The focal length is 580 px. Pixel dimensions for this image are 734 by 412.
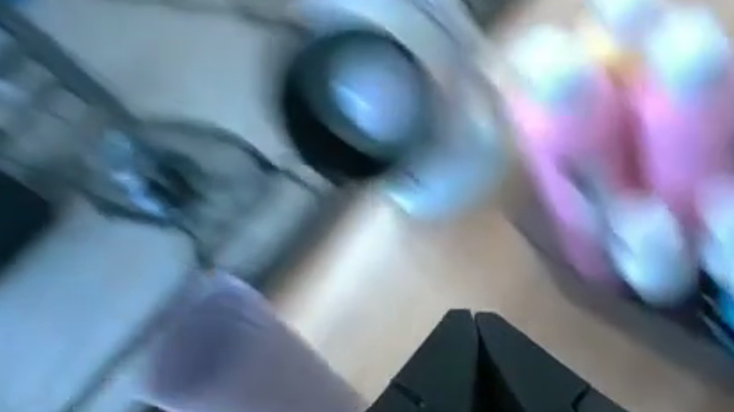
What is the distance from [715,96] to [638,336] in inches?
5.96

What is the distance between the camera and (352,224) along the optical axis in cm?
49.3

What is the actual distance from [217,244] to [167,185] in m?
0.384

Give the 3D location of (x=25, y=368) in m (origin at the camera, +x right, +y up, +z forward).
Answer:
(-1.213, -0.584, 2.116)

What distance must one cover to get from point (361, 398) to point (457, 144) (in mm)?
183

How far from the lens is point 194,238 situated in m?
2.124

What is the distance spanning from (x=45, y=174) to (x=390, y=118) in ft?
9.884

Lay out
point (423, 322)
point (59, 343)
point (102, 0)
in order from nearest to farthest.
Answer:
point (423, 322) → point (59, 343) → point (102, 0)

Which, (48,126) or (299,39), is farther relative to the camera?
(48,126)

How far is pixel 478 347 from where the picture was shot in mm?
86

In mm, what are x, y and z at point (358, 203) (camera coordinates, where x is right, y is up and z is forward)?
(-7, 2, 506)

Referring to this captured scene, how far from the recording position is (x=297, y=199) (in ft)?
6.492

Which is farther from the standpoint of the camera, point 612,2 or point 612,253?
point 612,253

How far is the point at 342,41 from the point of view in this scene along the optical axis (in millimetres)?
351

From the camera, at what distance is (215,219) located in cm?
181.8

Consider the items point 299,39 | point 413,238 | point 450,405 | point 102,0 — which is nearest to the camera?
point 450,405

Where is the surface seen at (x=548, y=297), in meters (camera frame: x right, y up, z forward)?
(0.118, -0.060, 0.363)

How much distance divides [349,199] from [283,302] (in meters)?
0.109

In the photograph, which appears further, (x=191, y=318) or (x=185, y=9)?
(x=185, y=9)

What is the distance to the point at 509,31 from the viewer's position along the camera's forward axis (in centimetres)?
56.1

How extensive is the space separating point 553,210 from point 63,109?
10.397ft

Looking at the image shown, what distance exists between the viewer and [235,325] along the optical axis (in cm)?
28.9

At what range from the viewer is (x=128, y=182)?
1.674 m
